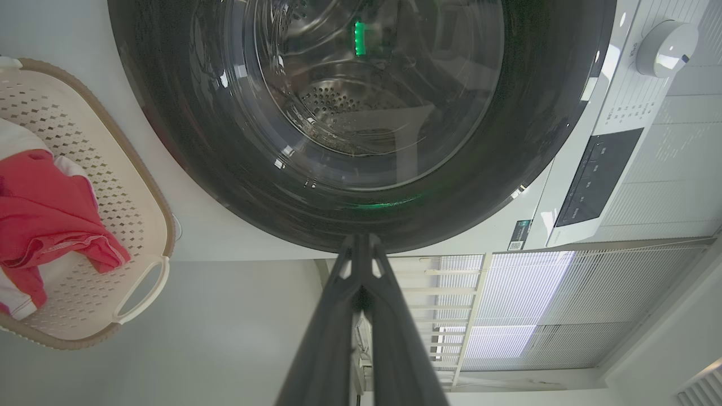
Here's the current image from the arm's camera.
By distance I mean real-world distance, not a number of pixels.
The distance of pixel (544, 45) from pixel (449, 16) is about 10.6 cm.
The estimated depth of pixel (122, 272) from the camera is 40.9 cm.
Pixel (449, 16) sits 30.1 cm from the camera.
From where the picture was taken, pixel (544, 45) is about 26.1 cm away.
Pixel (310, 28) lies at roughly 32.1 cm from the camera.
